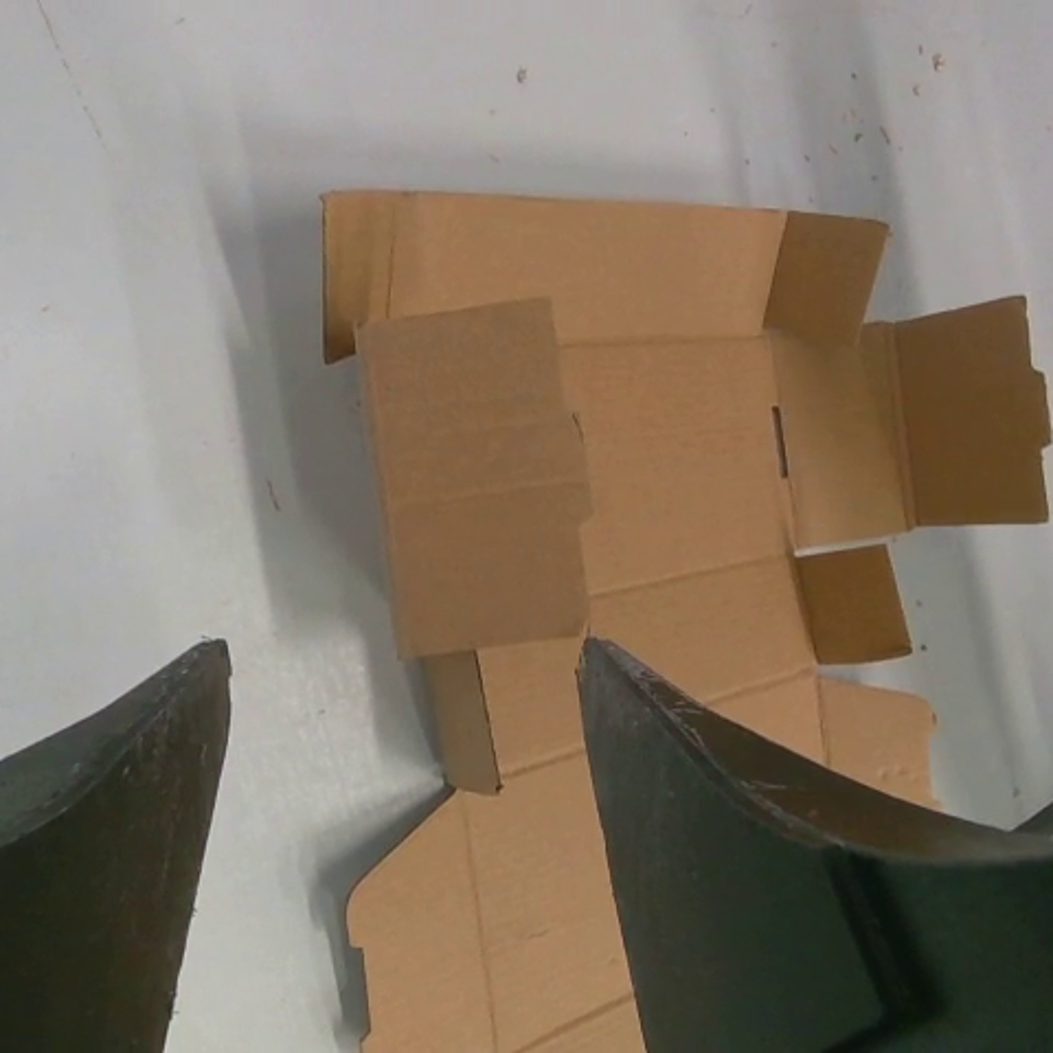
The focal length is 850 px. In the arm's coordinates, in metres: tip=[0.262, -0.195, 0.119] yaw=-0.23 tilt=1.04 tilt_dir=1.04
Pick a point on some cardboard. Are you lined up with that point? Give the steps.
Cardboard: pixel (635, 404)
Spot straight below the gripper: (236, 632)
Offset right in the picture ≈ 0.143 m
Offset up in the picture ≈ 0.079 m
Picture right, in the arm's axes = (cos(yaw), sin(yaw)) = (cos(-0.23), sin(-0.23)) = (0.974, -0.228)
Picture up, in the arm's axes = (-sin(yaw), cos(yaw)) = (0.228, 0.974)
Move = offset right · picture right + offset up · picture up = 0.143 · (0.974, -0.228) + 0.079 · (0.228, 0.974) = (0.157, 0.044) m
New position = tip + move = (0.262, -0.195) + (0.157, 0.044) = (0.419, -0.151) m
Distance to move = √(0.157² + 0.044²) = 0.163 m
Lined up (within 0.02 m)? 0.163 ≥ 0.02, so no
